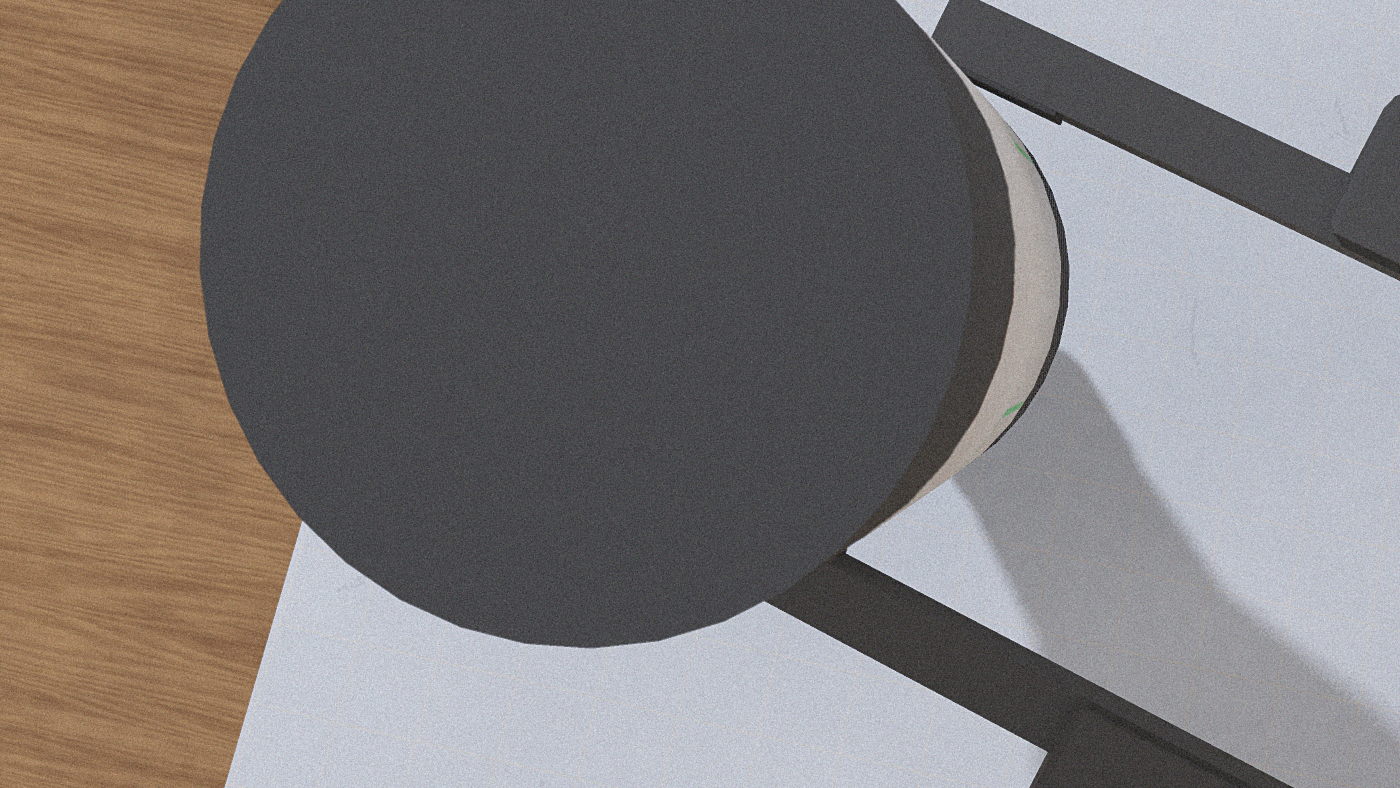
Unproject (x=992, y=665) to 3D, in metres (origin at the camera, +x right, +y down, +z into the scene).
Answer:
(0.036, 0.033, 0.268)

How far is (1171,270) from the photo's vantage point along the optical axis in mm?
417

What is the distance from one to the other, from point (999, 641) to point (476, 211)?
13.0 cm

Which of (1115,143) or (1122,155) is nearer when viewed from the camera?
(1115,143)

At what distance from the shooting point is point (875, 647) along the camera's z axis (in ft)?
0.89

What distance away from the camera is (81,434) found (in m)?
1.25

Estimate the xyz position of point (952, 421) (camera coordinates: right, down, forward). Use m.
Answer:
(0.020, 0.002, 0.175)

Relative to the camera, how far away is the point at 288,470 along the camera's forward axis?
0.557 feet

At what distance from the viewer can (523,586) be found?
0.545 ft

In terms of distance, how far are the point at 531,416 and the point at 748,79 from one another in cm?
3.0

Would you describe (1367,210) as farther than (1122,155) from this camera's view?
No

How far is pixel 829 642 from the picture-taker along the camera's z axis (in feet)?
1.30

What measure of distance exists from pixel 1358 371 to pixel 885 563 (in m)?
0.10

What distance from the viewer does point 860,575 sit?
0.27 metres

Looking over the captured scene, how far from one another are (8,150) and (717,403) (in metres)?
1.22

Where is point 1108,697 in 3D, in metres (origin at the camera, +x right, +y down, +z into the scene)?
(0.051, 0.038, 0.273)

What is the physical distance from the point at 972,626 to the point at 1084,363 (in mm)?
145

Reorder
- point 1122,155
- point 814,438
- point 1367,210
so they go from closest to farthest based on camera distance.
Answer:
point 814,438 → point 1367,210 → point 1122,155

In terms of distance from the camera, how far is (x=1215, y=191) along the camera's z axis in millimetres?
269

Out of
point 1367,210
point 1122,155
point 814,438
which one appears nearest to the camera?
point 814,438

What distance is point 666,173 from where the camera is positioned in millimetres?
163

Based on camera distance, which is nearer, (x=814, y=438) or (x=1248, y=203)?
(x=814, y=438)

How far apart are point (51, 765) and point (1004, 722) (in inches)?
40.29
